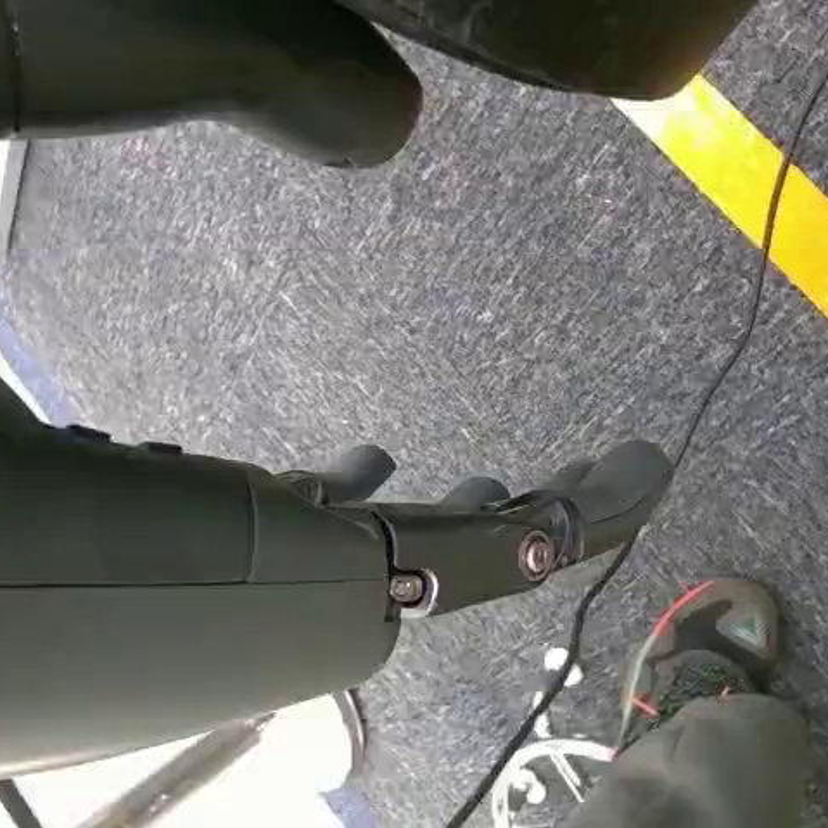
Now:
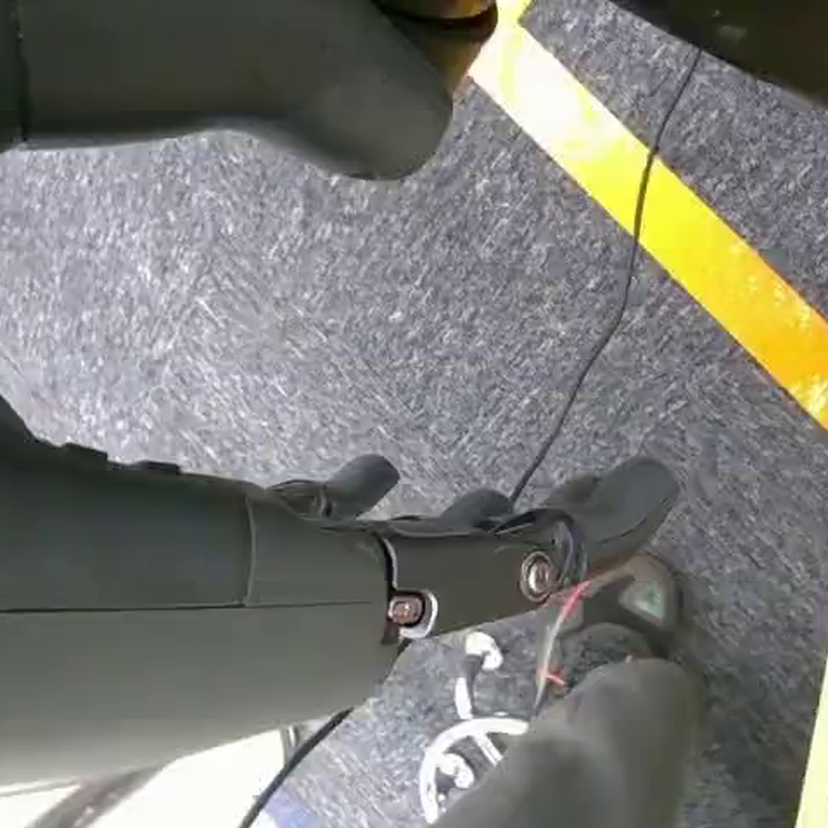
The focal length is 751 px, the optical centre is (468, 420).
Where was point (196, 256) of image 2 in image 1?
[281, 251]
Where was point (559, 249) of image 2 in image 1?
[664, 249]
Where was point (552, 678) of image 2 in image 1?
[640, 705]
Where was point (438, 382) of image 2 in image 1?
[526, 386]
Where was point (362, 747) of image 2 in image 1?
[430, 754]
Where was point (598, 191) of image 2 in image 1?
[712, 186]
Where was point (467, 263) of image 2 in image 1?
[563, 262]
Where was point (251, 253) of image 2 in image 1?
[337, 248]
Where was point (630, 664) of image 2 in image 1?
[728, 697]
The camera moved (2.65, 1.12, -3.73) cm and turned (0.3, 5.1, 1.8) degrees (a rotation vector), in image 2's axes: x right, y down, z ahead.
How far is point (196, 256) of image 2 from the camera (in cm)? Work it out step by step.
Same point in image 1: (281, 251)
Lens distortion: small
Without the rotation = (281, 251) rotated by (-0.3, -5.1, -1.8) degrees = (203, 258)
Disparity in x = 203 - 196 = 7 px, too small to triangulate
Estimated depth ~ 107.2 cm
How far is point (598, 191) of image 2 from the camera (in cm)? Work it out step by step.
Same point in image 1: (712, 186)
Lens distortion: small
Without the rotation = (712, 186) rotated by (-0.3, -5.1, -1.8) degrees = (633, 190)
Disparity in x = 633 - 598 = 35 px
Pixels from centre = 633 - 468 = 165 px
Depth = (focal length * move right - pixels from centre * move ahead) / disparity = (751 * 2.65 - 165 * (-3.73)) / 35 = (1990.15 - (-615.45)) / 35 = 2605.6 / 35 = 74.4 cm
